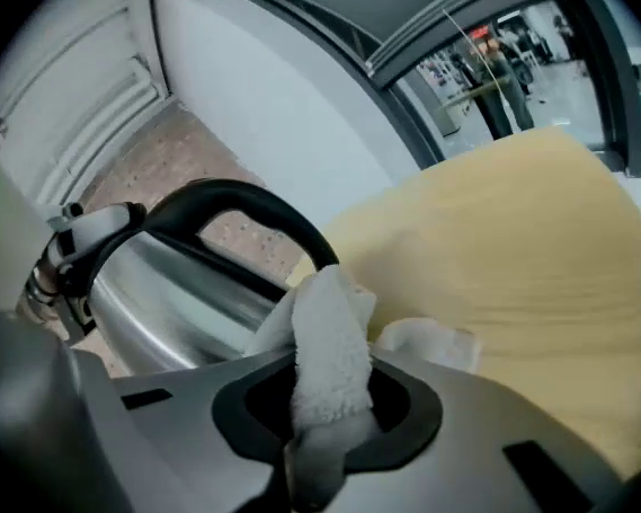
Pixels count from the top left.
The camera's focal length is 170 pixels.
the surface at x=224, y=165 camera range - 133.1 cm
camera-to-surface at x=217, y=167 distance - 131.1 cm
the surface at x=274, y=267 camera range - 154.0 cm
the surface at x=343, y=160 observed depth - 69.3 cm
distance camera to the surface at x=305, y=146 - 77.6 cm
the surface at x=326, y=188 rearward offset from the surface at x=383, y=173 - 32.8 cm
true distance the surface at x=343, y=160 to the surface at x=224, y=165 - 121.4 cm
